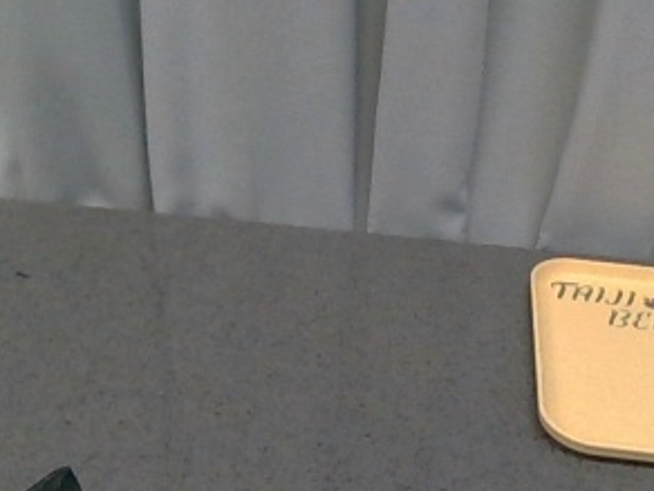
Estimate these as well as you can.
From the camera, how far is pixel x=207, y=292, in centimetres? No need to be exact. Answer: 67 cm
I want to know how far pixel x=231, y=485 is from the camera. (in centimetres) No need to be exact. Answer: 49 cm
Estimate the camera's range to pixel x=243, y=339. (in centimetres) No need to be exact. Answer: 62 cm
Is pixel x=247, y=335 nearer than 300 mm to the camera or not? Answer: no
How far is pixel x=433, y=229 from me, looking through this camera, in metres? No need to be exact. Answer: 0.75 m
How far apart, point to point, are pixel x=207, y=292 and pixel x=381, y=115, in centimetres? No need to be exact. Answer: 19 cm
